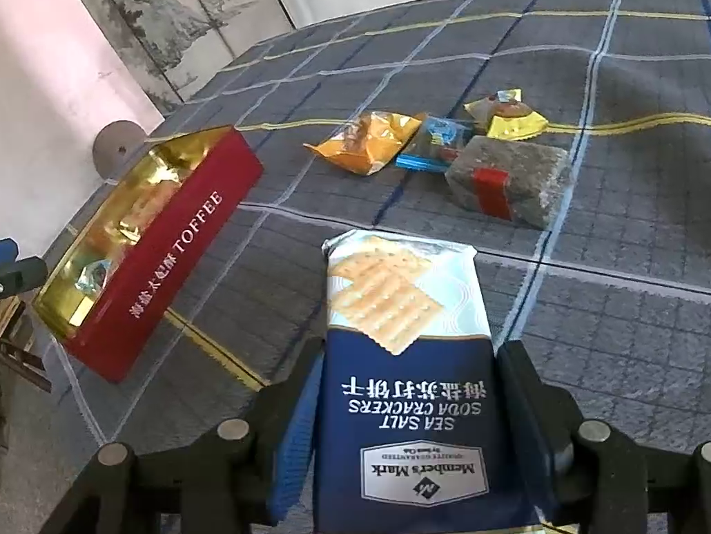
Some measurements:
To make the small blue candy at <439, 136> as far from the camera as the blue soda cracker pack at <413, 414>, which way would the small blue candy at <439, 136> need to move, toward the camera or away from the camera?
a. toward the camera b. away from the camera
a
For which would a laser rangefinder at the camera measure a longer light flight time: the yellow pack at <506, 112> or the blue soda cracker pack at <413, 414>?
a. the yellow pack b. the blue soda cracker pack
a
Suppose someone mistakenly exchanged the positions of the yellow pack at <506, 112> and the orange pack at <368, 141>. Would the orange pack at <368, 141> end up on the left or right of the yellow pack at <506, 112> from this camera's view?
a. right b. left
a
If my eyes are on the orange pack at <368, 141> and I'm where the camera is, should I glance right or left to spot the yellow pack at <506, 112>?
a. left b. right
b
